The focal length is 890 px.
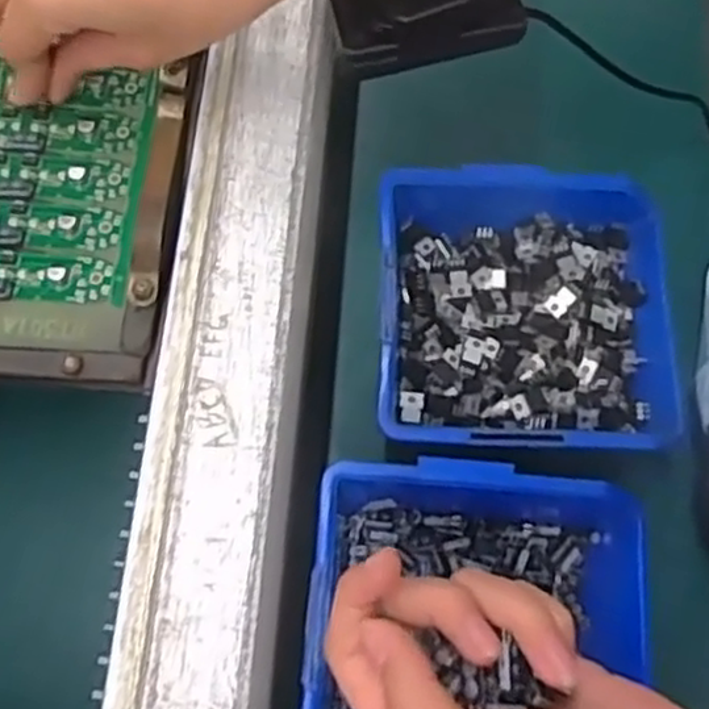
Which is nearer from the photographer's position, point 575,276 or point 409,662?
point 409,662

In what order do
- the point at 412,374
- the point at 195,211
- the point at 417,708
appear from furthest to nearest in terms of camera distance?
the point at 412,374
the point at 195,211
the point at 417,708

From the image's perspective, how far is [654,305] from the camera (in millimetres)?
407

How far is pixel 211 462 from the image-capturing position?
30.5cm

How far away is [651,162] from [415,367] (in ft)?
0.714

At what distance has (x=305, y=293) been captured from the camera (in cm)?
32.2

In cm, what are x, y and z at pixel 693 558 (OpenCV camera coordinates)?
(15.3, 8.9, 41.5)

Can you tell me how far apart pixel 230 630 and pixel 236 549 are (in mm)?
24

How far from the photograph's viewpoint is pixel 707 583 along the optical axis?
0.412m

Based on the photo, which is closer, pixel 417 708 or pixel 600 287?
pixel 417 708

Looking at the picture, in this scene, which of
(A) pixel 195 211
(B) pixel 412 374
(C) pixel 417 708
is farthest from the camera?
(B) pixel 412 374

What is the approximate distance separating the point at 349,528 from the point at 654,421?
141 mm

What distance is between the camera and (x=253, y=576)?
0.297 metres

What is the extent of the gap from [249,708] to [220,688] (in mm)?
11

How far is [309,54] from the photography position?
0.346 metres

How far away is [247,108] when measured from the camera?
338 millimetres

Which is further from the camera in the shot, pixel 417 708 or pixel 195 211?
pixel 195 211

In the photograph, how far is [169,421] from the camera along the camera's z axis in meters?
0.311

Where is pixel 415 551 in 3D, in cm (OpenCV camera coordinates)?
(2.7, 8.3, 40.6)

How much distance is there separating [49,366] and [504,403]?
201 mm

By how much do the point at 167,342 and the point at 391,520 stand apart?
0.140 meters

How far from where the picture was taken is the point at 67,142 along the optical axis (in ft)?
1.122

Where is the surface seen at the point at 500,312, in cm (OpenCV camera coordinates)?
(7.1, -2.2, 42.8)
